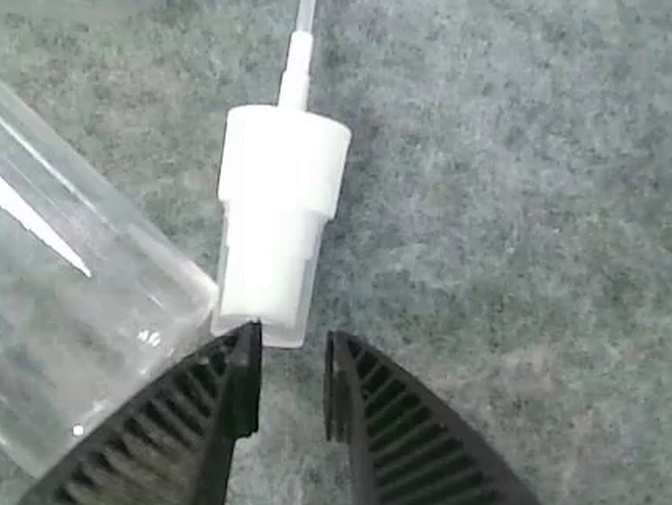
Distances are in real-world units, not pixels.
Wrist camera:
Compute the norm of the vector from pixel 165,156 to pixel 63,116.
0.023 m
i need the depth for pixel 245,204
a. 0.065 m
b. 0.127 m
b
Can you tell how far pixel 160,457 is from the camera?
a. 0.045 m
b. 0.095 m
b
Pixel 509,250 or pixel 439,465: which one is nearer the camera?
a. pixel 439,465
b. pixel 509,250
a
